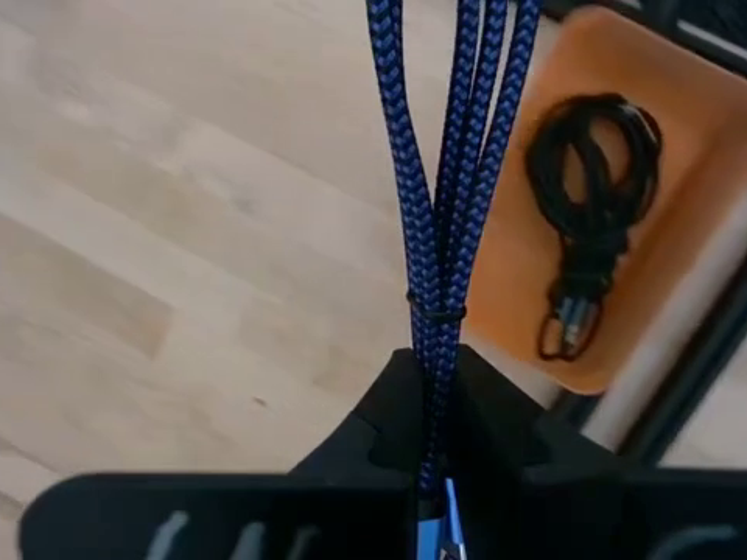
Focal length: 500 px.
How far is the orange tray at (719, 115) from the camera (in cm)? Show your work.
True size ≈ 19.2 cm
Opposite edges: (516, 357), (690, 51)
Size in pixels = sqrt((690 - 516)^2 + (357 - 51)^2) = 352 px
Distance from the camera = focal length * true size / size in pixels = 500 * 19.2 / 352 = 27.3 cm
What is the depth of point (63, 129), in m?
0.385
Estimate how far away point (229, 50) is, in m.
0.355
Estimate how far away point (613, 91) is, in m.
0.315
